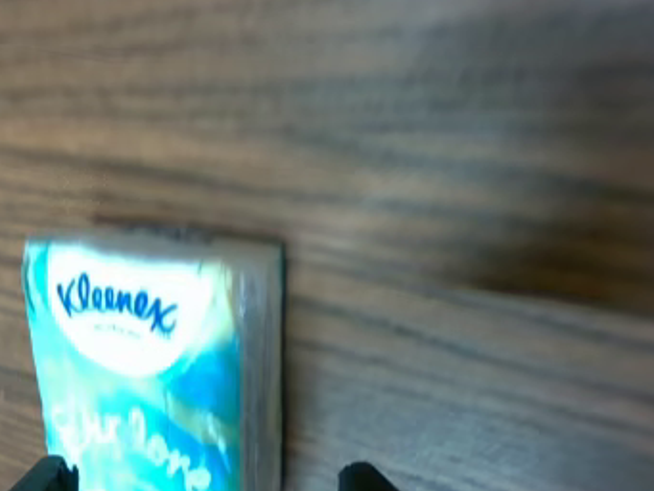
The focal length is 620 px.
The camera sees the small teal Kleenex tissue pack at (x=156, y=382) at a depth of 118 millimetres.
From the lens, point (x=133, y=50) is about 134 millimetres away.
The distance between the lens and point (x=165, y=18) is 130 millimetres.
